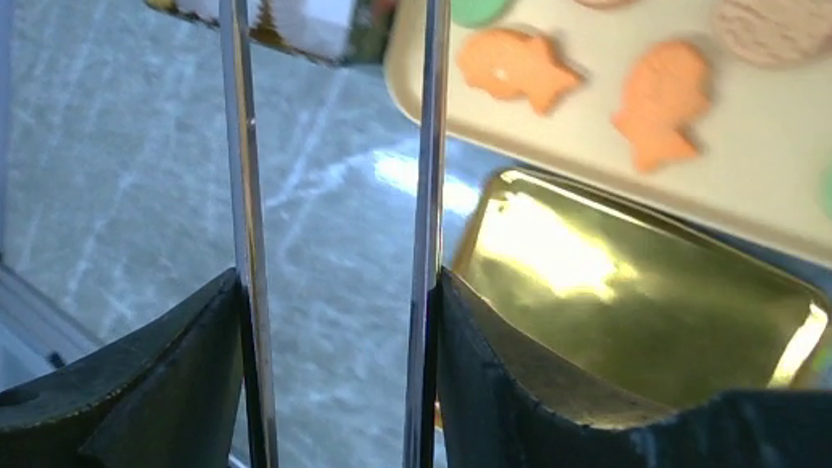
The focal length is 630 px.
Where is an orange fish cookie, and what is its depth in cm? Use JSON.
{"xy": [507, 63], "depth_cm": 32.7}
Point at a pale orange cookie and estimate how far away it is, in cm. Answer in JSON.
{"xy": [784, 7], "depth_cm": 25.8}
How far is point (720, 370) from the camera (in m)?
0.312
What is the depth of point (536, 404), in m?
0.072
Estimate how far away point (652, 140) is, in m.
0.299
